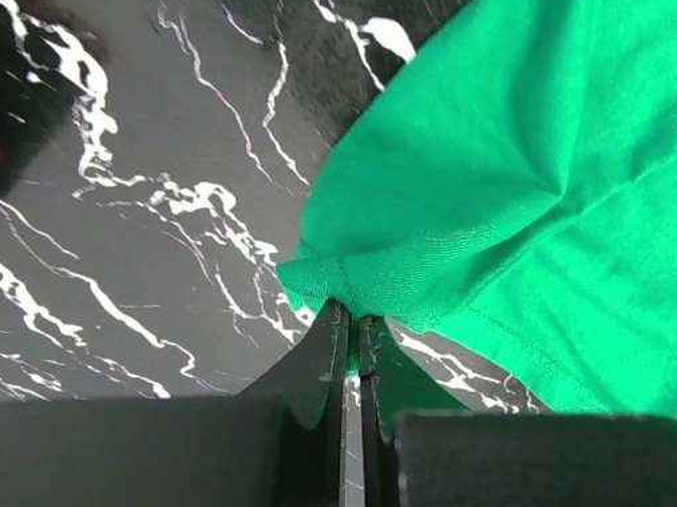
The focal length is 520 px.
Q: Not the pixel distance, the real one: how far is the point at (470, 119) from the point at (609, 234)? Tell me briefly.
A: About 73 mm apart.
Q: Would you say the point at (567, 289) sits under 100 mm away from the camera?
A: No.
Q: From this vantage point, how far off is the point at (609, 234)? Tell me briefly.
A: Roughly 195 mm.
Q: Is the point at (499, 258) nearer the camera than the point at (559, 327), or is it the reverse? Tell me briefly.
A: Closer: the point at (499, 258)
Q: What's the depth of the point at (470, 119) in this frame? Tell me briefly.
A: Somewhere near 179 mm.
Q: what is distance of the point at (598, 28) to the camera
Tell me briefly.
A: It's roughly 158 mm from the lens.
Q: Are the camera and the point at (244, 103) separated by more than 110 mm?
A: Yes.
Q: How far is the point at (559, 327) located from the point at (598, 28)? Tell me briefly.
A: ~122 mm
